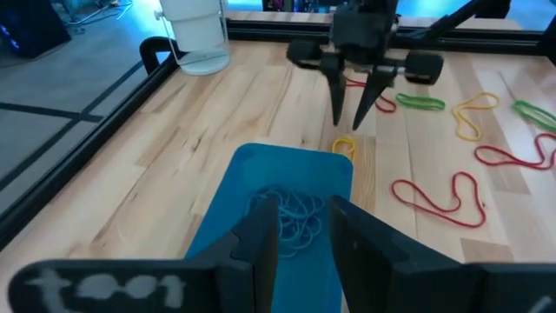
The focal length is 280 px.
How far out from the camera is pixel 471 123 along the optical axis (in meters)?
0.42

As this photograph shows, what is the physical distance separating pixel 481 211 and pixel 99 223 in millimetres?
443

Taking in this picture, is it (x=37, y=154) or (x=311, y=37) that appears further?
(x=37, y=154)

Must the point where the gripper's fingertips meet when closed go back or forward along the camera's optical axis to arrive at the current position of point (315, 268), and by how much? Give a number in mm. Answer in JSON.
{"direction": "forward", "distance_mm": 170}

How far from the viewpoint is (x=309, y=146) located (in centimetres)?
40.6

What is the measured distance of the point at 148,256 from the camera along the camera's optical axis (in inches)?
11.75

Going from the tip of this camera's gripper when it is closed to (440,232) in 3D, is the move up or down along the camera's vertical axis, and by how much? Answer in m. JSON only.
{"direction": "down", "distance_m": 0.060}

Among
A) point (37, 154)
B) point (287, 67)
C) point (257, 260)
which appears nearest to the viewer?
point (257, 260)

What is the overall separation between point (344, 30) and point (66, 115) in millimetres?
2363

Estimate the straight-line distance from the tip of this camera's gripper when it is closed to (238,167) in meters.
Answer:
0.21

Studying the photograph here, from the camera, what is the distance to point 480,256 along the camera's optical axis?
0.920 feet

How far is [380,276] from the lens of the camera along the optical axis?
0.06 m

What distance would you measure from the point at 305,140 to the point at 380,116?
13.4cm

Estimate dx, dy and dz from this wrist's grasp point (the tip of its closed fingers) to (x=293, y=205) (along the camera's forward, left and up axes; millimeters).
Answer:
(218, -5, -34)

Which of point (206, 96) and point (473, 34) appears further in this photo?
point (473, 34)

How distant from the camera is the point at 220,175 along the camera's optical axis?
37.6 cm

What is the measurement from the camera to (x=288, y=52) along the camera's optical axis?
37.4 cm

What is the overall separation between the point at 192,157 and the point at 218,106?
0.12 metres

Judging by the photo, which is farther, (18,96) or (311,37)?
(18,96)

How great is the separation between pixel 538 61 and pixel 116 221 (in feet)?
2.54

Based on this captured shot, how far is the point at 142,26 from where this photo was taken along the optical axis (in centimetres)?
320.1

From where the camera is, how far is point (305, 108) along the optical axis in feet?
1.54

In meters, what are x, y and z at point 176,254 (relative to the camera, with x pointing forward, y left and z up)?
(0.299, 0.110, -0.101)

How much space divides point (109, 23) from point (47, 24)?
676 mm

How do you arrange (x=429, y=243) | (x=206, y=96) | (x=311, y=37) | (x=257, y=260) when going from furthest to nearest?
1. (x=311, y=37)
2. (x=206, y=96)
3. (x=429, y=243)
4. (x=257, y=260)

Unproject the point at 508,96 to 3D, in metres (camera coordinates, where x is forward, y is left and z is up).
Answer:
(0.465, -0.383, 0.105)

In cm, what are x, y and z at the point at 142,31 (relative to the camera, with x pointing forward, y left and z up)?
(309.4, 152.8, 141.6)
